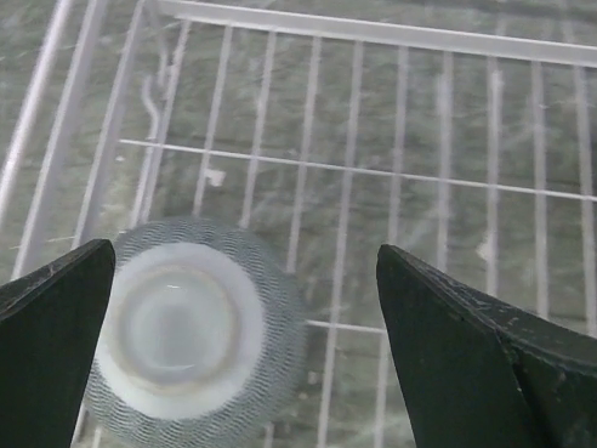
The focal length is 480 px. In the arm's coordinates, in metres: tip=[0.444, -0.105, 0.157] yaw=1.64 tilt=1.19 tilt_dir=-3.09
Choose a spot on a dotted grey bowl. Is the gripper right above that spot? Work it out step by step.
Dotted grey bowl: at (203, 346)
Spot straight below the gripper: (249, 279)
Gap right in the picture ~ -0.018 m
Gap up in the picture ~ -0.027 m
Picture right, in the arm's axes = (cos(yaw), sin(yaw)) = (cos(1.64), sin(1.64)) = (-0.069, 0.998)
Picture up, in the arm's axes = (-sin(yaw), cos(yaw)) = (-0.998, -0.069)
Move = gap right * picture right + gap up * picture up = -0.018 * (-0.069, 0.998) + (-0.027) * (-0.998, -0.069) = (0.028, -0.016) m
Goal = tip + move = (0.444, -0.105) + (0.028, -0.016) = (0.472, -0.121) m
Length of the move = sqrt(0.028**2 + (-0.016)**2) = 0.032 m
Lined up (within 0.02 m)? 0.032 >= 0.02, so no
